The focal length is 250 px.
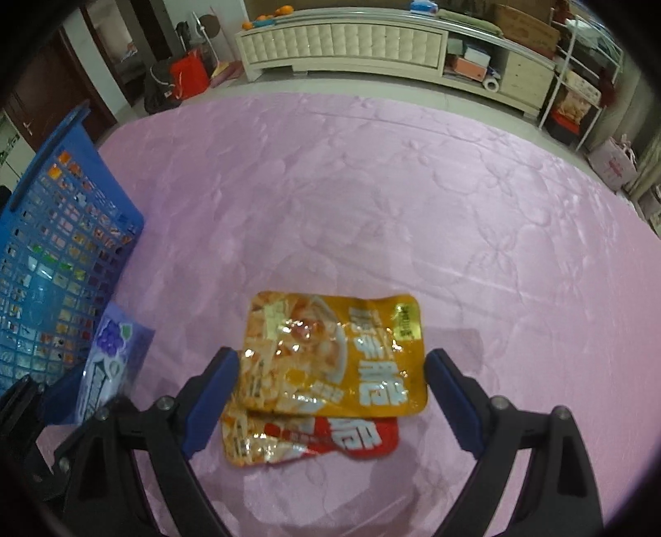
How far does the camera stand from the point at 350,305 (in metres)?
0.127

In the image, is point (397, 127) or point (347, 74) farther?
point (347, 74)

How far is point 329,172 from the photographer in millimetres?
188

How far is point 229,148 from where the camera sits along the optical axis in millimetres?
216

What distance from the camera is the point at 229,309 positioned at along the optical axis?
0.505ft

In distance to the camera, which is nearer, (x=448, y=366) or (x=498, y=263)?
(x=448, y=366)

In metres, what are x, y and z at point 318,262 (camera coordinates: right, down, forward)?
(-0.009, -0.012, 0.160)

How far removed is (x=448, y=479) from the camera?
103 millimetres

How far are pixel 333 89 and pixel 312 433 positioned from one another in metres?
1.284

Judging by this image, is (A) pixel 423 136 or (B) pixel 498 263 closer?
(B) pixel 498 263

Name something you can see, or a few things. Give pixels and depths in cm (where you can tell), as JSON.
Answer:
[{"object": "yellow snack packet", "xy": [335, 355], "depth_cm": 11.8}, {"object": "pink tablecloth", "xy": [372, 186], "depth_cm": 17.9}, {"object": "basket", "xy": [54, 256]}, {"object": "red-and-yellow packet", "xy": [314, 442], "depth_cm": 10.7}]

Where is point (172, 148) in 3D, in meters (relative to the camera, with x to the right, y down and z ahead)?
(-0.199, -0.166, 0.236)

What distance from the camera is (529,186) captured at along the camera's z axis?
169mm

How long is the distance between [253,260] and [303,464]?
13.3 centimetres

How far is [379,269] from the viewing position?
0.155m

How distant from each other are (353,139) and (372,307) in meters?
0.160

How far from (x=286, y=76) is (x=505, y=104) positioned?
1209 millimetres

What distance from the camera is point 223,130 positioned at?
23.2 cm
